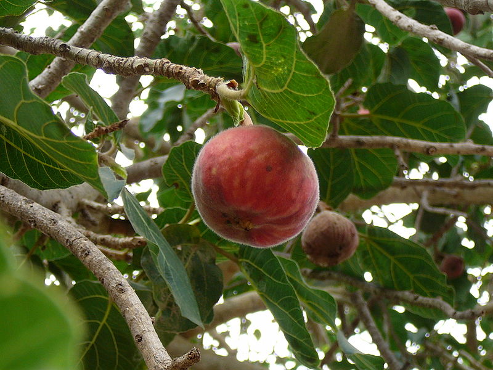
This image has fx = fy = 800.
how far away is the brown dried fruit located at (x=330, y=239) from the camera in this shot
(in centimeters)
39.6

width of the red fruit located at (x=254, y=186), in centimeters?
4.3

Is the brown dried fruit located at (x=330, y=239)'s width under 6 centimetres? Answer yes or no.
Yes

